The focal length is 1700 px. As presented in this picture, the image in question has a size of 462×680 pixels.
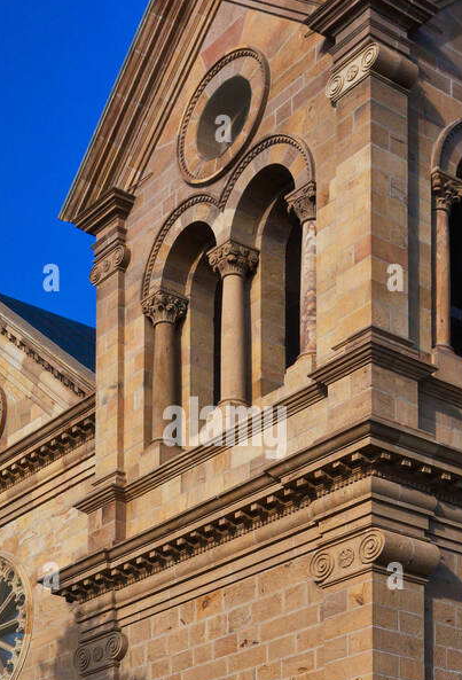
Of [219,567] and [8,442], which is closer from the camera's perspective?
[219,567]

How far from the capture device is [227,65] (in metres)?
28.4

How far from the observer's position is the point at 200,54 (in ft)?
96.2

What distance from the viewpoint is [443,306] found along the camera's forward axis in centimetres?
2445

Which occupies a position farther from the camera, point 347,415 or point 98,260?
point 98,260

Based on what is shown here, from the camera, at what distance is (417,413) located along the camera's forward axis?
2305 centimetres

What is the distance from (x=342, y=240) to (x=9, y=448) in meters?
11.3

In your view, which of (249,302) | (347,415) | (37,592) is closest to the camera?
(347,415)

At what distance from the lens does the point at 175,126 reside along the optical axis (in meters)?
29.5

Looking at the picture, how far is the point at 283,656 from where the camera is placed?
76.0 feet

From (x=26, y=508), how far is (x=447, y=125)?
12.2 metres

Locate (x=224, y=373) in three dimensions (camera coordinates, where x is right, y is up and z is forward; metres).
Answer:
(-0.11, -0.52, 26.44)

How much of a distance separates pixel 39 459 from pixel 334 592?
11375 mm

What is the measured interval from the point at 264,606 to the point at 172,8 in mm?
11109

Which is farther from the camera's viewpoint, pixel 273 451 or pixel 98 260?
pixel 98 260

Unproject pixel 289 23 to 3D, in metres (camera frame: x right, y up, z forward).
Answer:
(0.90, 4.88, 26.86)

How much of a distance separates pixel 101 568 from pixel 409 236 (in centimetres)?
767

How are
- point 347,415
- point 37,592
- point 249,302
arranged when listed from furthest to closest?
point 37,592 > point 249,302 > point 347,415

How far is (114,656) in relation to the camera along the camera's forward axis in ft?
89.3

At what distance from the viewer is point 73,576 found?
28.2 meters

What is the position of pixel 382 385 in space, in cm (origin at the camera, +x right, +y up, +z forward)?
(200, -61, 2255)

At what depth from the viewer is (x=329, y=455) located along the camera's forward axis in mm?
22362

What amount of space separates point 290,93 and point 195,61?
3529 mm
